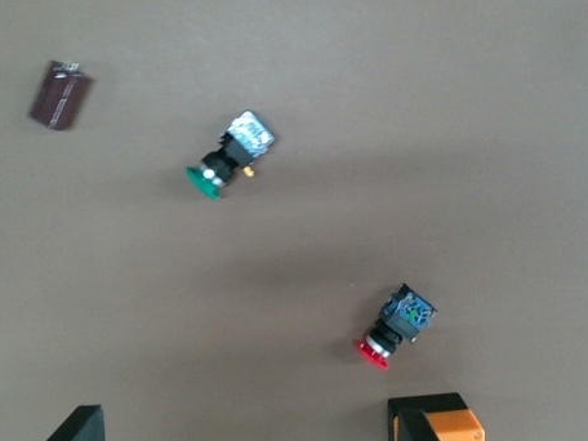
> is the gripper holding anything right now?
No, nothing appears to be held in the gripper.
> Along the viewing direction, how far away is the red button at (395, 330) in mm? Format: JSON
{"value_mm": 461}
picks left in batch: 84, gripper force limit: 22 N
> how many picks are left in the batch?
84 picks
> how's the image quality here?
A bit soft and blurry, evenly lit
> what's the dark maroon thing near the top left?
It's a small dark maroon block-shaped part with light markings on its side and a shiny end, maybe an electrical component.
